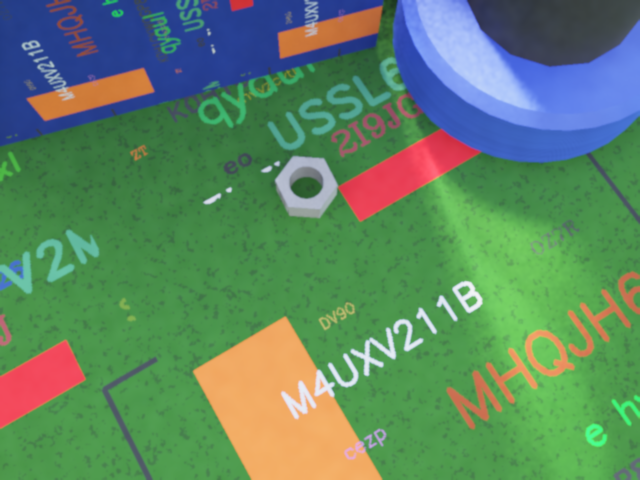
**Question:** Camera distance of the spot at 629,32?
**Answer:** 22.3 cm

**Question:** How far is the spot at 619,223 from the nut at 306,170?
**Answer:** 11.6 cm

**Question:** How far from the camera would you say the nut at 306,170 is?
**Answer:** 24.7 cm

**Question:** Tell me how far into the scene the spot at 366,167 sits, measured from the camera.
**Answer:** 25.4 cm

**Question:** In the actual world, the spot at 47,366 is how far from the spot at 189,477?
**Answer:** 6.2 cm

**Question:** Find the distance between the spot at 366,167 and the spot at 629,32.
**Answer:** 9.9 cm

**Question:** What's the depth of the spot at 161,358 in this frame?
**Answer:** 23.4 cm

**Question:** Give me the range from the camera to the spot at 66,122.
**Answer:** 25.2 cm

